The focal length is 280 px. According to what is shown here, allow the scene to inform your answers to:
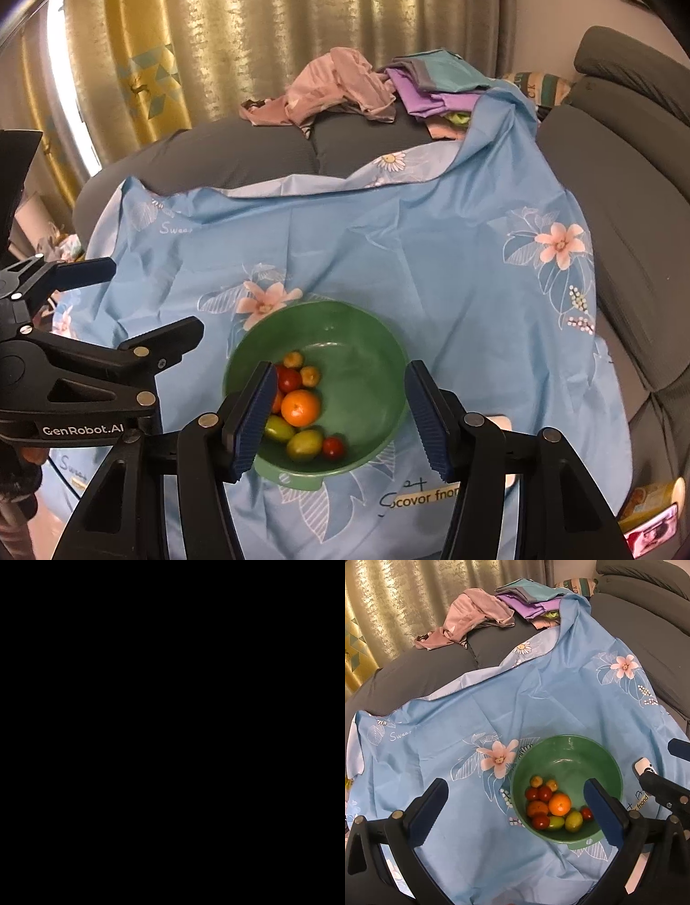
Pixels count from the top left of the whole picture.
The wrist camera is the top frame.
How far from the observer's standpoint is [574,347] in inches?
12.82

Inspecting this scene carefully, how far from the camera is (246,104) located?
0.598m

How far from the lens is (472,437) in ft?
0.214

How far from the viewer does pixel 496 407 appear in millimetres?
307

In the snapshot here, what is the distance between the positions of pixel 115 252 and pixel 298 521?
0.734m

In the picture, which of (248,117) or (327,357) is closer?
(327,357)

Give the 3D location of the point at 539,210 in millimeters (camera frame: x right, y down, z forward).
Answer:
(419, -155, 484)

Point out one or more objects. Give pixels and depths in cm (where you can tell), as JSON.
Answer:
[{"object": "orange", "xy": [300, 407], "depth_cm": 28.9}, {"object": "bowl", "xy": [368, 318], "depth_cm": 32.5}, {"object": "packet", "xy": [650, 502]}]

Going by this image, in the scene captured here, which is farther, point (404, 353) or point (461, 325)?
point (461, 325)

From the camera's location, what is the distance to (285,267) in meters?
0.479

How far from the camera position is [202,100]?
770 millimetres

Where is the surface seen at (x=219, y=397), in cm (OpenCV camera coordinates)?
(-17.4, 16.2, 33.5)

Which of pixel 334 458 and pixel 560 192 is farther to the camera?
pixel 560 192

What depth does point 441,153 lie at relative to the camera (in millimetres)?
535

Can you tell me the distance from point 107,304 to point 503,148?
0.946m

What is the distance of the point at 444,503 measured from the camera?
22.8 cm

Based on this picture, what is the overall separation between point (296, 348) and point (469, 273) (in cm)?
32.4

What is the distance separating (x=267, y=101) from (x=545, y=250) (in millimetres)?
761
